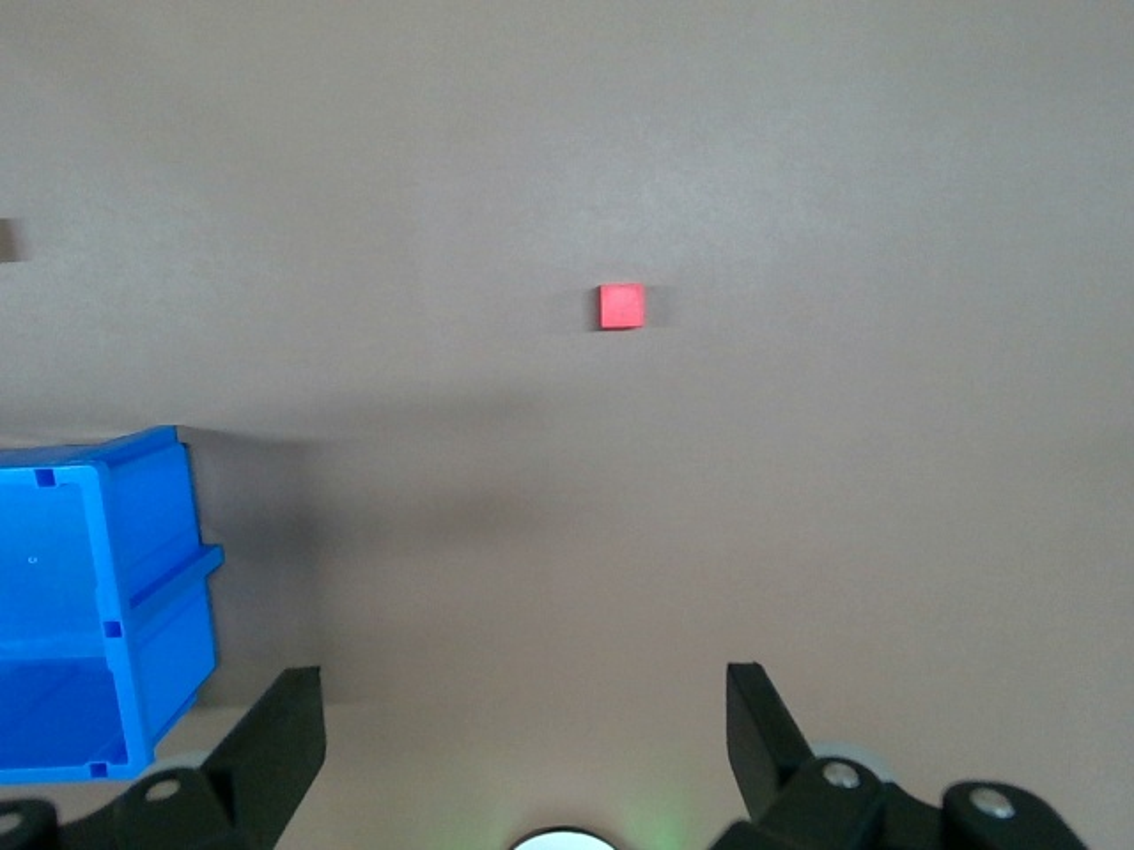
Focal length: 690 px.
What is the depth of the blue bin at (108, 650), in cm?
52.4
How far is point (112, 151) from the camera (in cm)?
57.1
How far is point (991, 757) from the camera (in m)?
0.687
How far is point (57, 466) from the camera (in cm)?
47.2
